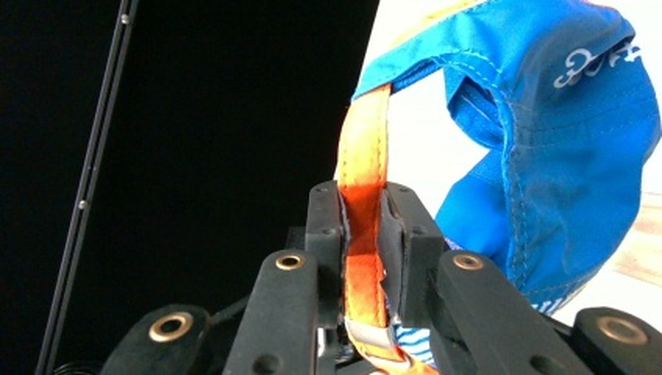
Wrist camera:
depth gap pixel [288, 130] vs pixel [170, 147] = 6.7 inches
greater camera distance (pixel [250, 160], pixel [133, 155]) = pixel [250, 160]
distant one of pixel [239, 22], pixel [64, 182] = pixel [239, 22]
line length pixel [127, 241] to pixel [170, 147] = 12.6 inches
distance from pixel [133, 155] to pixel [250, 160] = 14.0 inches
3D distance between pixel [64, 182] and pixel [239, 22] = 27.3 inches
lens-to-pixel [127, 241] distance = 41.2 inches
